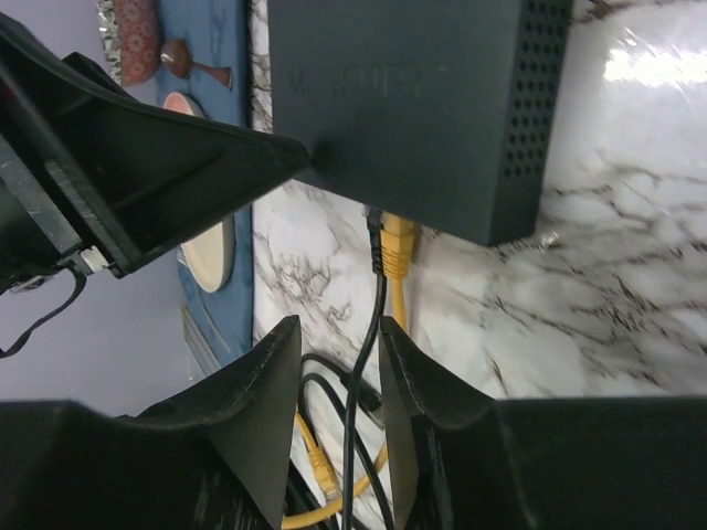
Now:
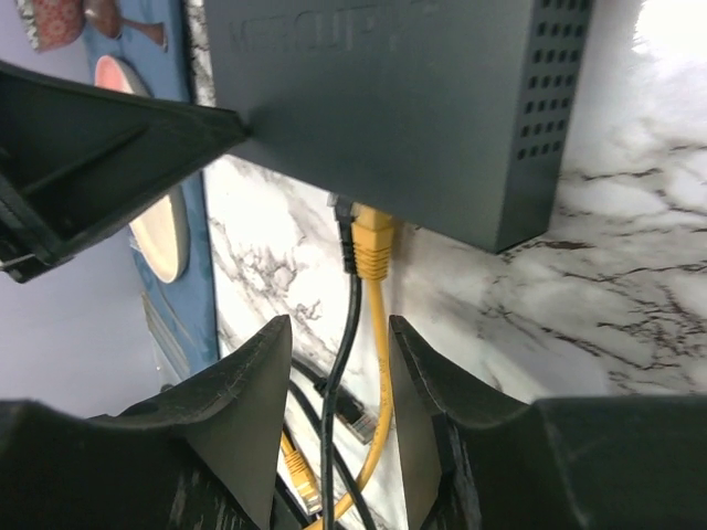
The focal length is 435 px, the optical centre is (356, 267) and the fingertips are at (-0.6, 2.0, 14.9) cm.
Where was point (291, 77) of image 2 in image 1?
[338, 114]
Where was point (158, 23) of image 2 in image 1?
[226, 67]
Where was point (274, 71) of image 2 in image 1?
[325, 109]
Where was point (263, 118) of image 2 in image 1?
[317, 146]
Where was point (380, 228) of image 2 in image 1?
[403, 234]
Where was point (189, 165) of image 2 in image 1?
[259, 187]
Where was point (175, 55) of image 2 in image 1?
[238, 94]
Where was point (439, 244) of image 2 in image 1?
[451, 249]
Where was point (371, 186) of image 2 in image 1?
[396, 198]
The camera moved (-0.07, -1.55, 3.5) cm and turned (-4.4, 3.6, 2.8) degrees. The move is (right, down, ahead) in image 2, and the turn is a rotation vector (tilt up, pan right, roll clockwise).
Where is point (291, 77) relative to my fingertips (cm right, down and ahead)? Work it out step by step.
Match in image 1: (338, 114)
Lens distortion: small, but the parallax is too slight for a reliable depth
Estimated depth ≈ 14.8 cm
Right of the camera = (x − centre x) × depth / focal length = (291 − 356) × 14.8 / 435 = -2.2 cm
Down from the camera = (y − centre y) × depth / focal length = (77 − 267) × 14.8 / 435 = -6.5 cm
Offset = (right, down, depth) − fingertips = (-2.2, -6.5, 14.8) − (-0.6, 2.0, 14.9) = (-1.6, -8.5, -0.1) cm
Between the fingers? no
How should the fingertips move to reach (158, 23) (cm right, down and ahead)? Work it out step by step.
Match in image 1: (226, 67)
Lens distortion: small, but the parallax is too slight for a reliable depth
Estimated depth ≈ 27.5 cm
Right of the camera ≈ -12.7 cm
Down from the camera ≈ -15.6 cm
Offset = (right, down, depth) − fingertips = (-12.7, -15.6, 27.5) − (-0.6, 2.0, 14.9) = (-12.1, -17.6, 12.6) cm
Between the fingers? no
